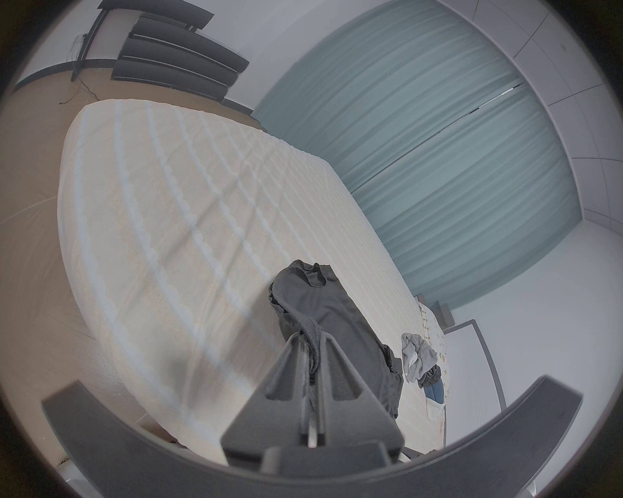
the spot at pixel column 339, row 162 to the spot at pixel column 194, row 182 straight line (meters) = 1.53
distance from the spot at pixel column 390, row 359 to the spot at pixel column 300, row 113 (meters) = 2.12
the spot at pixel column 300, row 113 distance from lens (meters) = 1.50
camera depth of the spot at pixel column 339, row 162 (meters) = 1.51
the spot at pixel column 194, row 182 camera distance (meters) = 0.25
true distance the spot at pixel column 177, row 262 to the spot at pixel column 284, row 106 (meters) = 2.13
